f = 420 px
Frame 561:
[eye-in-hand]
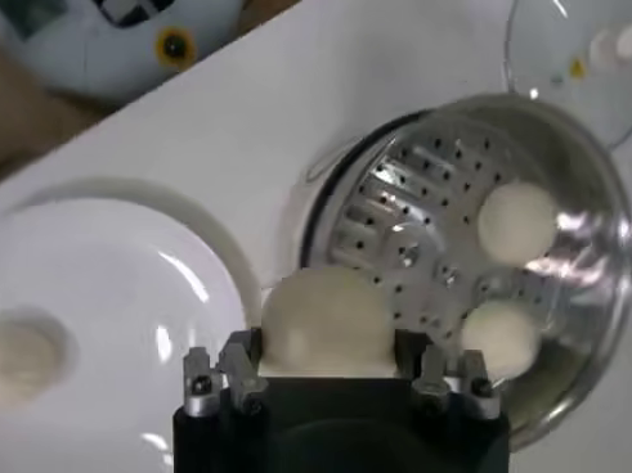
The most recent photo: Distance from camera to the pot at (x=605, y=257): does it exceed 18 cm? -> yes
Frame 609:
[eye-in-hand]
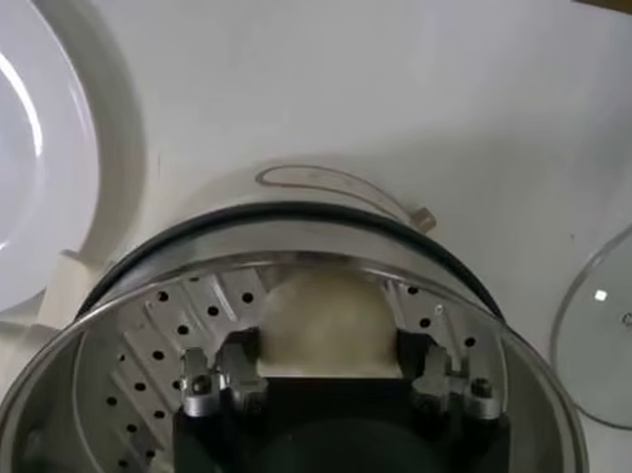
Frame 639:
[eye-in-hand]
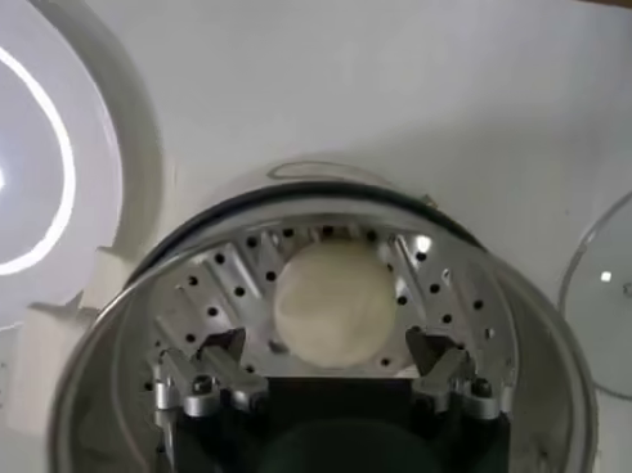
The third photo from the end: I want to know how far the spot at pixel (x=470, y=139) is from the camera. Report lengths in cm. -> 40.0 cm
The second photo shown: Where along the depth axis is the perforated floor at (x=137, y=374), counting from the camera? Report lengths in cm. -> 26.2 cm
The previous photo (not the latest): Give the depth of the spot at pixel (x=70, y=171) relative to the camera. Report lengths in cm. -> 33.4 cm
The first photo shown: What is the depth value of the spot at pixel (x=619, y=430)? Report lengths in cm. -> 61.9 cm
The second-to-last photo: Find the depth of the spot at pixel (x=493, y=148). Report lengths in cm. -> 37.5 cm
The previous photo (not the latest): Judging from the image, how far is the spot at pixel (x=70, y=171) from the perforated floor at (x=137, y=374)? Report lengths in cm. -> 17.9 cm
